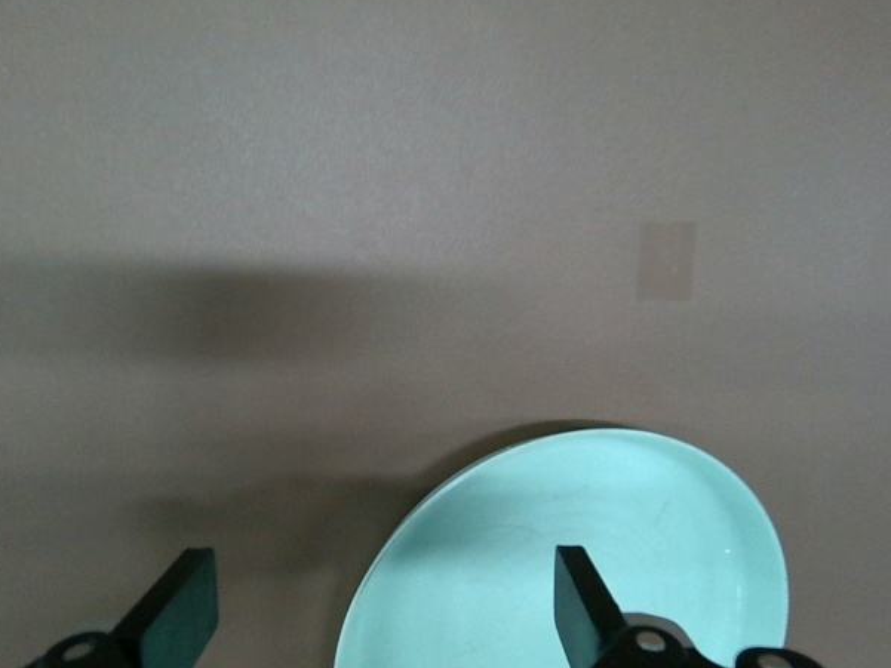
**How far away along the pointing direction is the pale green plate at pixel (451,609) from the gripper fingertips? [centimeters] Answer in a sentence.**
The approach depth from the fingertips to the pale green plate is about 5.3 centimeters.

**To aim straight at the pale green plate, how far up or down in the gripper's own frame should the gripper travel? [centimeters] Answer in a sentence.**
The TCP, moving up or down in the tool frame to center on the pale green plate, needs to go 4.6 centimeters down.

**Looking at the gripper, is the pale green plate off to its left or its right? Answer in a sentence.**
To line up with the pale green plate, the gripper must shift right.

